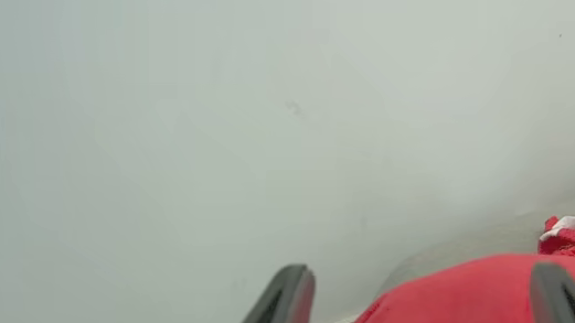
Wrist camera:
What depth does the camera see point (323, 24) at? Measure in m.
0.691 metres.
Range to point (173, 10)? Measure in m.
0.602 metres.
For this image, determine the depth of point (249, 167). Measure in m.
0.701 metres.
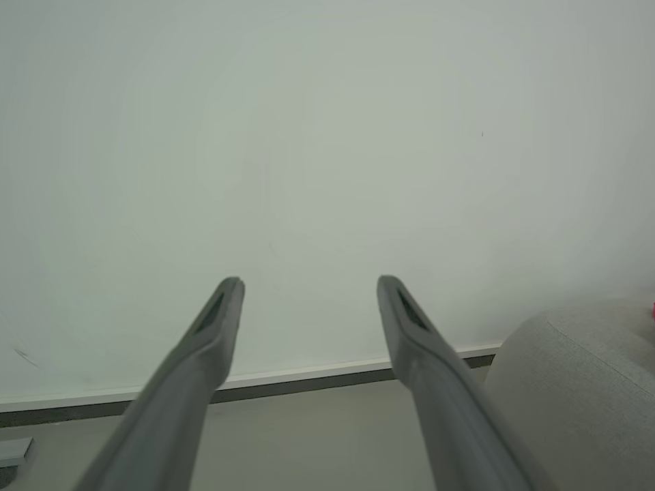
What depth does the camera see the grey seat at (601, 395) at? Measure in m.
0.461 metres.
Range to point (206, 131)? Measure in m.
0.530 metres.
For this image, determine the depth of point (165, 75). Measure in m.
0.486 metres.
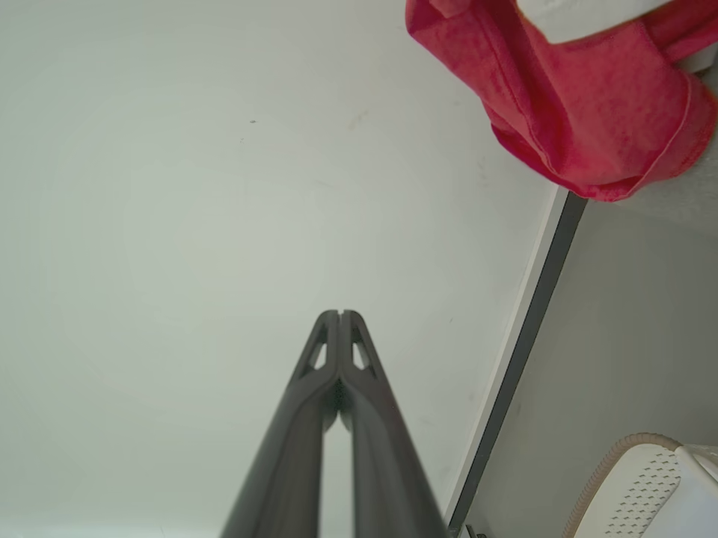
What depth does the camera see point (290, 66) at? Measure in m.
0.556 metres.
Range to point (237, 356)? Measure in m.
0.722 metres.
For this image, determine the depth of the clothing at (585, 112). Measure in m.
0.175 metres.
